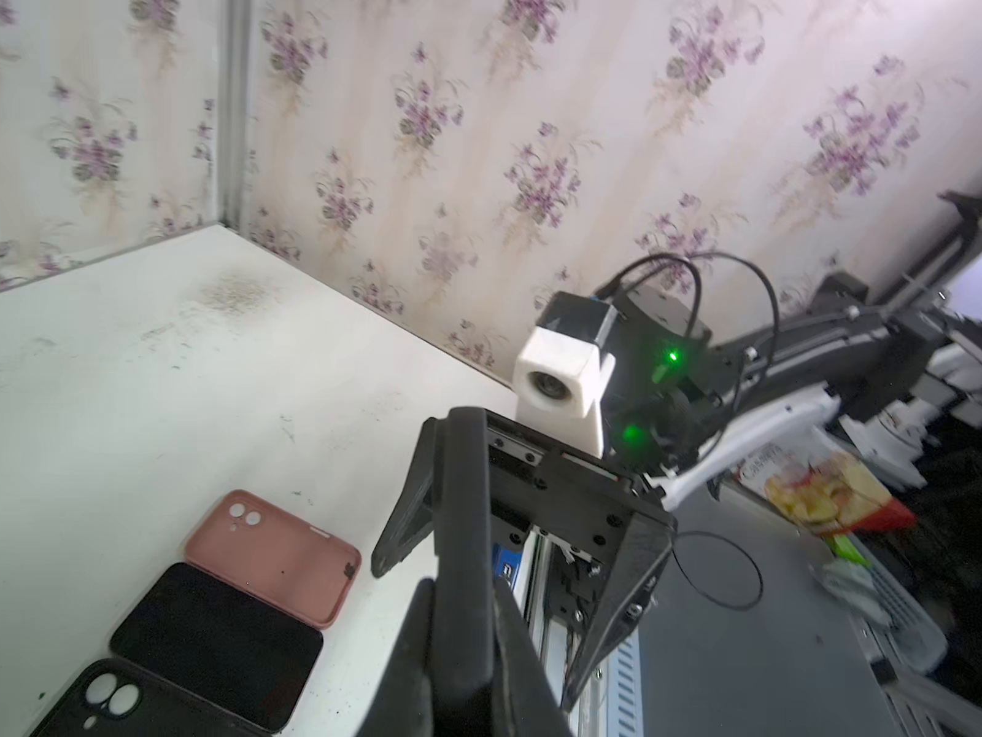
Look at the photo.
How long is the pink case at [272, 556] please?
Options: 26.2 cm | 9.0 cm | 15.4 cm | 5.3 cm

15.4 cm

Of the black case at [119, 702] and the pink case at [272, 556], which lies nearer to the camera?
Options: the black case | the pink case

the black case

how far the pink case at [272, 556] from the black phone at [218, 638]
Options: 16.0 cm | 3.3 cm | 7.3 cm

7.3 cm

